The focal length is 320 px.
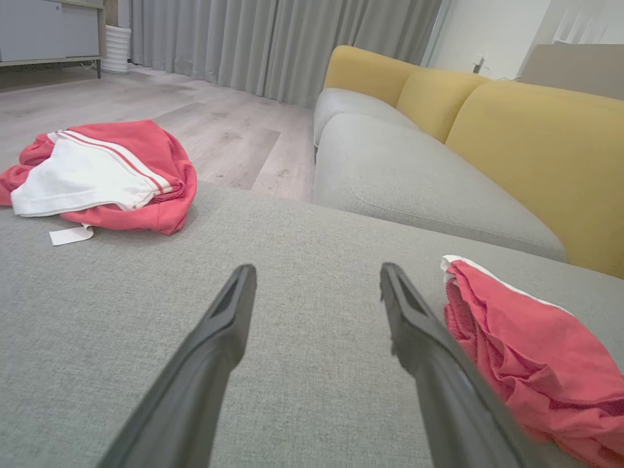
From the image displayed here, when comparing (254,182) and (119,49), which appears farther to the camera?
(119,49)

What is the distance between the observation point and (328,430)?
19.0 centimetres

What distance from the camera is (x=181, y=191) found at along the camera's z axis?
355 millimetres

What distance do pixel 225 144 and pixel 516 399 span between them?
6.014 feet

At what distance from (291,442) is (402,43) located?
3875mm

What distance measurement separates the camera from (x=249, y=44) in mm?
3325

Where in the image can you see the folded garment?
(543, 370)

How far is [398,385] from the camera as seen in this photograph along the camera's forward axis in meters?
0.224

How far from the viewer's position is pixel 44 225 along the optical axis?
29.9 centimetres

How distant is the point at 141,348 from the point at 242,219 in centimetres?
19.7

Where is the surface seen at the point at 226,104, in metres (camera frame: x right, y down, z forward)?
(-0.727, -1.105, 2.756)

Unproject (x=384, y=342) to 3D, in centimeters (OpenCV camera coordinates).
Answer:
(5.9, 8.9, 25.4)

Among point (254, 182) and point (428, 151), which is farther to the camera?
point (254, 182)

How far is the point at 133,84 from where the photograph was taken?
8.375 ft

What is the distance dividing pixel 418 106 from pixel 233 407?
2.262 m

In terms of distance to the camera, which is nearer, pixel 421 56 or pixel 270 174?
pixel 270 174

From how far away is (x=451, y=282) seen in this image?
28.5 cm

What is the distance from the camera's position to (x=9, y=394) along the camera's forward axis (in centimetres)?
16.8
